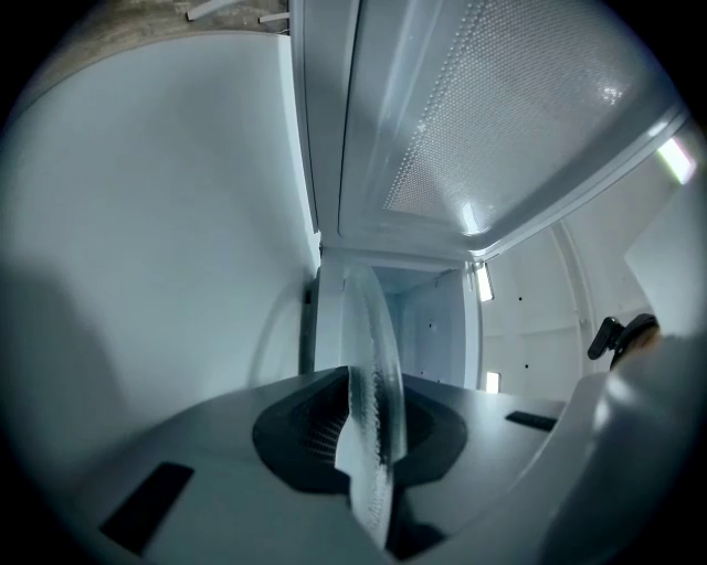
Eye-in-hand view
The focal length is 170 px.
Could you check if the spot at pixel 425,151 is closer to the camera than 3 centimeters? No
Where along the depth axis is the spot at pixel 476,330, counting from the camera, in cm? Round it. I'd say 21 centimeters.
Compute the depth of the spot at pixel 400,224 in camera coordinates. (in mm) Roughly 153 millimeters.
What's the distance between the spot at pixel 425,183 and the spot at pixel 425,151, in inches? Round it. I get 1 inch.
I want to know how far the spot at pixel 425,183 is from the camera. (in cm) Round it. Close to 11 centimeters.
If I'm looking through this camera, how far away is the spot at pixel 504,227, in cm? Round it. Its depth is about 13 centimeters.
